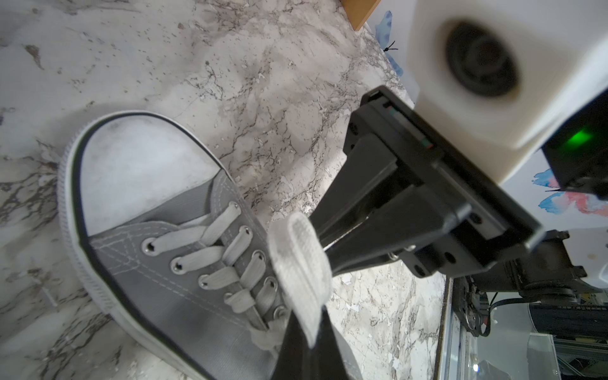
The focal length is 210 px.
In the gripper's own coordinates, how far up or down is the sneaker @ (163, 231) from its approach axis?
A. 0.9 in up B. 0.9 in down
A
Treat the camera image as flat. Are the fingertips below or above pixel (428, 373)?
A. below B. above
B
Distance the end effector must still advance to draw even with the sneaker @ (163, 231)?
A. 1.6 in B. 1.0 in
B
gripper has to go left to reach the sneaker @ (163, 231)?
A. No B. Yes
B
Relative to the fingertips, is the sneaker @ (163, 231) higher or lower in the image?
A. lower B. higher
B
